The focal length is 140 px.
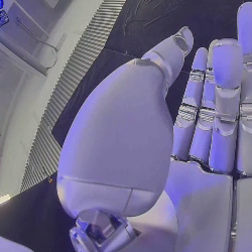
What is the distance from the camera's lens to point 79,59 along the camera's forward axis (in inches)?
48.53

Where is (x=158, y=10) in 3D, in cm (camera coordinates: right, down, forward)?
(19.7, -61.3, 75.1)

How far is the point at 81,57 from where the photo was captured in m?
1.217

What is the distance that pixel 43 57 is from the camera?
5.329 ft

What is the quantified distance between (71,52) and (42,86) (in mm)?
578

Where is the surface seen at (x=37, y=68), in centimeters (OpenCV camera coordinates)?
(-114.3, -48.5, 152.5)

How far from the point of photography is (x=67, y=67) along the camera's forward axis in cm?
132.8

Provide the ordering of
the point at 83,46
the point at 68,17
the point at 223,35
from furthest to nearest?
the point at 68,17 > the point at 83,46 > the point at 223,35

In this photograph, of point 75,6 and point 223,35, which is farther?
point 75,6

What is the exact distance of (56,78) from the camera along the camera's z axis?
1462 mm

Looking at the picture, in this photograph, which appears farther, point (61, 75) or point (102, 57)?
point (61, 75)

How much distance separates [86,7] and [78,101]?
3.255 ft

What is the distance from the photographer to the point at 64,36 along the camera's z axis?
4.861 feet

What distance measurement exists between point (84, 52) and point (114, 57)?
487 millimetres

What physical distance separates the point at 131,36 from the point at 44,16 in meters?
1.481

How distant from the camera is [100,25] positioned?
44.83 inches

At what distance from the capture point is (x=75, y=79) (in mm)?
1220
